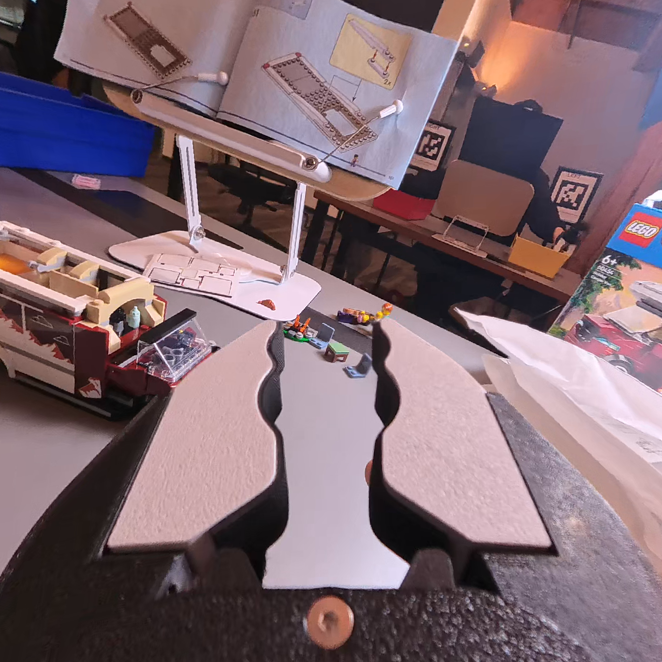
Is the point at (326, 338) or is the point at (365, 491) the farther one from the camera?
Answer: the point at (326, 338)
Measured from the camera, is the point at (368, 305) farther than the point at (448, 130)?
Answer: nope
I'd like the distance from the camera to the point at (37, 428).
Answer: 213 millimetres
Find the distance between the point at (570, 285) and the camera.
Answer: 1590 millimetres
How far away does the point at (603, 45) sit from the point where this was shot?
Answer: 4348 millimetres
